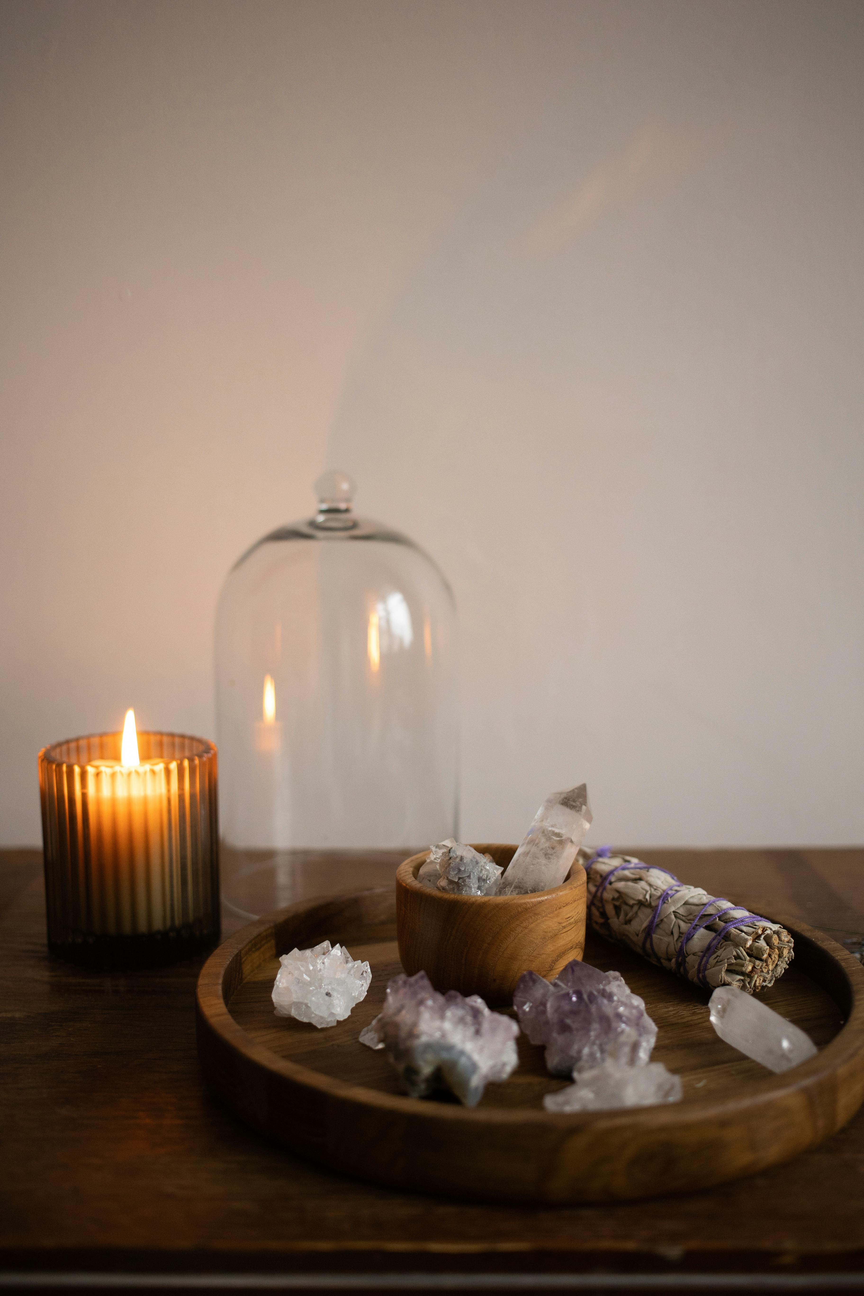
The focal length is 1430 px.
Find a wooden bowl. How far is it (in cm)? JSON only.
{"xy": [487, 931], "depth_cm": 55.9}
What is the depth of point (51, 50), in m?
0.947
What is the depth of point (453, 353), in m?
0.979
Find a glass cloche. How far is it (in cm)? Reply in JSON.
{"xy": [332, 701], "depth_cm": 83.5}
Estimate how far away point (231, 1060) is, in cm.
51.2
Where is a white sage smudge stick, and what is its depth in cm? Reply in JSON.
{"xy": [683, 924], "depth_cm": 60.9}
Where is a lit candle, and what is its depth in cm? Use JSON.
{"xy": [130, 845], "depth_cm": 66.2}
